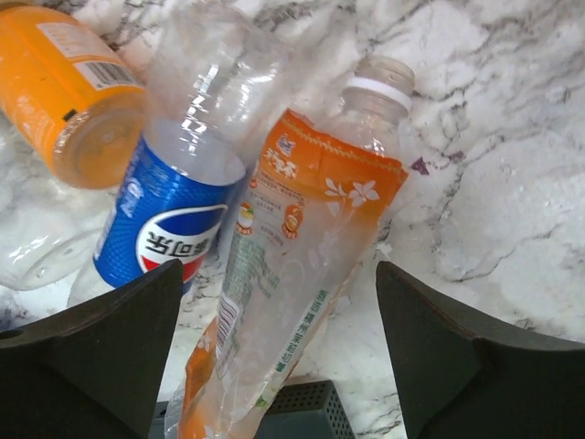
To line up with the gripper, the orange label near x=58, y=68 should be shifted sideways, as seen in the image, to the right.
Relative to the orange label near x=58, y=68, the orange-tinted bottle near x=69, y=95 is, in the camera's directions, 0.3 in to the right, 0.5 in down and 0.1 in back.
